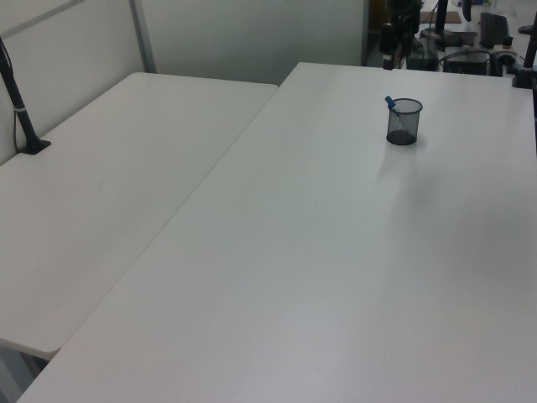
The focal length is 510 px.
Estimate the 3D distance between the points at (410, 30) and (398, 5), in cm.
9.1
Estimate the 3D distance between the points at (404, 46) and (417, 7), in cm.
12.6
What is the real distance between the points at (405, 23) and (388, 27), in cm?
5.4
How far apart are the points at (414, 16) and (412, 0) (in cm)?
9.8
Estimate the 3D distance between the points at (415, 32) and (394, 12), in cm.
12.2
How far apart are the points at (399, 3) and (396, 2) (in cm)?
0.8
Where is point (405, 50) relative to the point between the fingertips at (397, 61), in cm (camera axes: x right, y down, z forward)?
2.4, -3.1, 2.1
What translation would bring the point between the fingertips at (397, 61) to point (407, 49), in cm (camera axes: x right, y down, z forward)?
2.7, -3.3, 1.6
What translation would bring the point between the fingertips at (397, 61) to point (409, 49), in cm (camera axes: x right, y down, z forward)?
3.0, -3.2, 1.4
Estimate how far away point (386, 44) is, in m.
1.10
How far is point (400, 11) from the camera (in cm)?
105.3
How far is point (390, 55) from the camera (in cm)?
109.6
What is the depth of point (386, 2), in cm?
107.0
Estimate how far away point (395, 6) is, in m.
1.05
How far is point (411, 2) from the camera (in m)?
1.04
